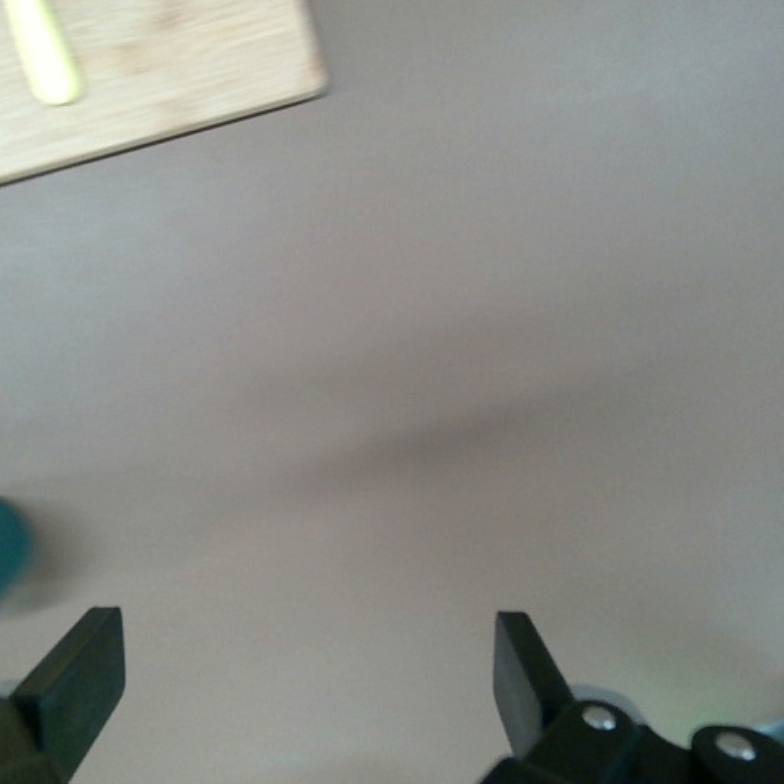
Straight-line range from the fingertips to the wooden cutting board seen at (160,82): 36.9 centimeters.
